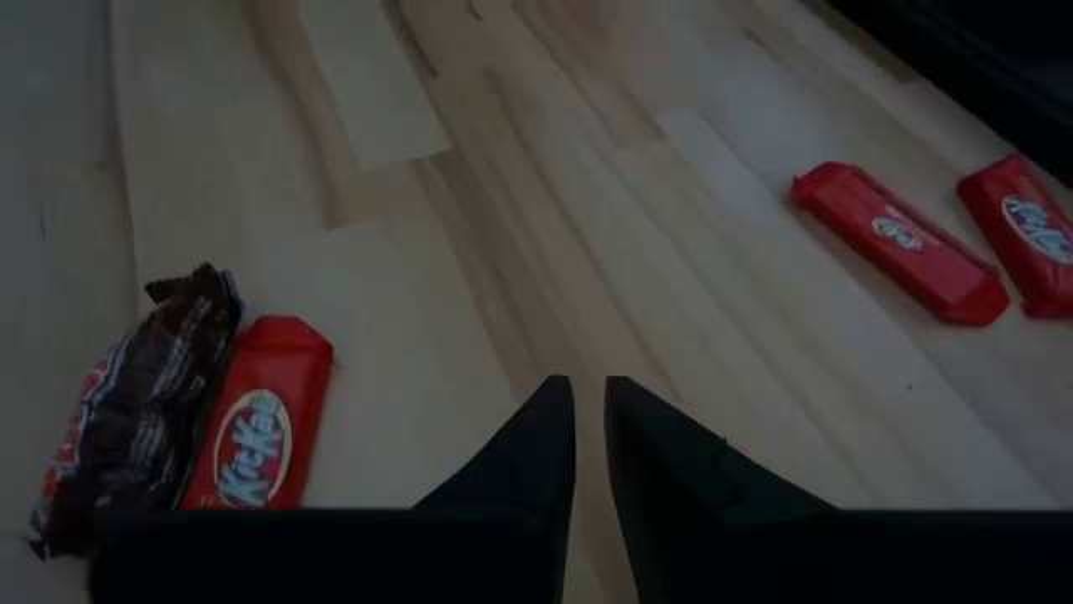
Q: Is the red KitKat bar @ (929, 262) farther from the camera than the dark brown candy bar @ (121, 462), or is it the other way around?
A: red KitKat bar
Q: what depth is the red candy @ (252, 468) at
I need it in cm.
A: 16
